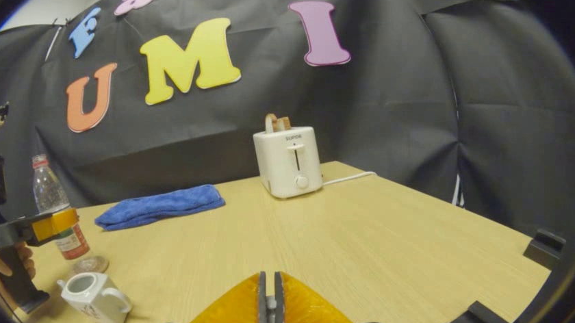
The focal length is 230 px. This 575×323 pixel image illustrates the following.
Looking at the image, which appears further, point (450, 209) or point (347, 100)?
point (347, 100)

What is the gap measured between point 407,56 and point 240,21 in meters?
0.587

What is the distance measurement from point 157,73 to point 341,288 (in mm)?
885

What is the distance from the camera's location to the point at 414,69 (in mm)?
641

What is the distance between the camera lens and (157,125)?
704mm

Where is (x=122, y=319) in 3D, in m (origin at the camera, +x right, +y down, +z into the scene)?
(-0.167, 0.177, 0.123)

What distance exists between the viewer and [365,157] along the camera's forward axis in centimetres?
74.2

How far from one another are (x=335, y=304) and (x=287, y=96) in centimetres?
67.0

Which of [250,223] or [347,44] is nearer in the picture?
[250,223]

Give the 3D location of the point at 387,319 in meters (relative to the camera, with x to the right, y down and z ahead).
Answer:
(0.091, 0.144, 0.131)

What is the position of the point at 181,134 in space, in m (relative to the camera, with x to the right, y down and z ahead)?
(-0.358, -0.116, 0.715)

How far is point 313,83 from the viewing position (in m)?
0.703

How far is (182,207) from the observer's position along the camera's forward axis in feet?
1.624

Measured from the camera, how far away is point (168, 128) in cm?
70.9

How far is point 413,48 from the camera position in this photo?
0.620m

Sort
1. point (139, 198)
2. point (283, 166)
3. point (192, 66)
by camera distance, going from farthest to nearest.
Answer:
point (192, 66), point (139, 198), point (283, 166)

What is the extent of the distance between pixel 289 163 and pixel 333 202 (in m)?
0.136

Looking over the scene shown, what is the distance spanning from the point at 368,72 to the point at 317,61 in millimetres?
171

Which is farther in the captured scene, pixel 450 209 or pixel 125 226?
pixel 125 226

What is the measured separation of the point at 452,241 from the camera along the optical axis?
223mm

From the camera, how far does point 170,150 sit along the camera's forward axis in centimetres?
71.9

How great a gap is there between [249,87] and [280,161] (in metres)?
0.359

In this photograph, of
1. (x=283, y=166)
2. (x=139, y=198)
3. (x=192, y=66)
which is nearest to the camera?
(x=283, y=166)
